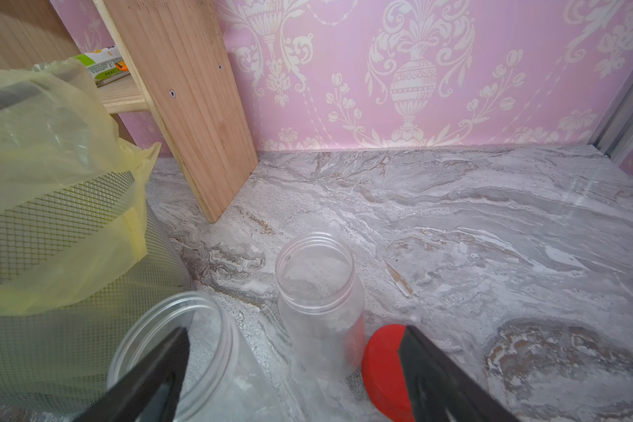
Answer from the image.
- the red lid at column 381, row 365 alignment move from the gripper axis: 79mm to the right; 126mm down
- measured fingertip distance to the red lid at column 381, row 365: 164mm
